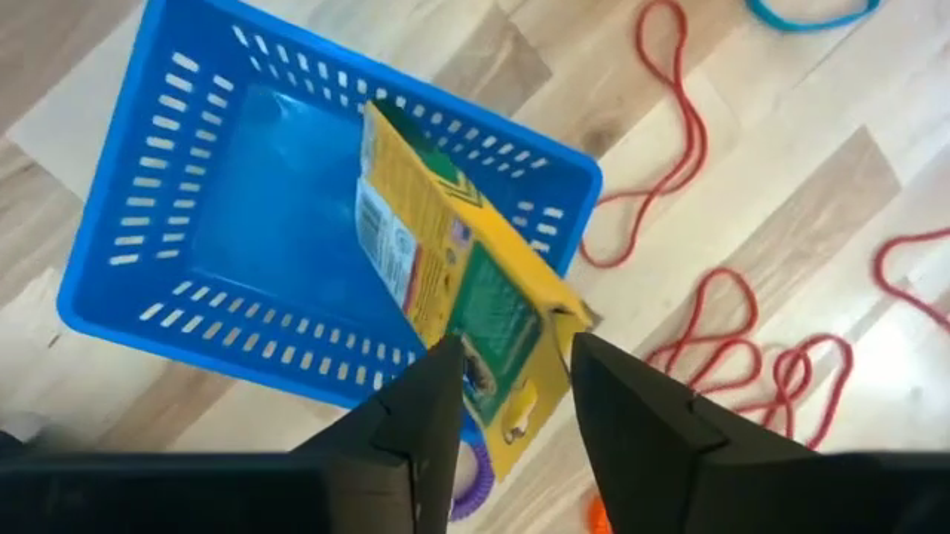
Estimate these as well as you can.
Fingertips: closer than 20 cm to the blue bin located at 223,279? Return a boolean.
True
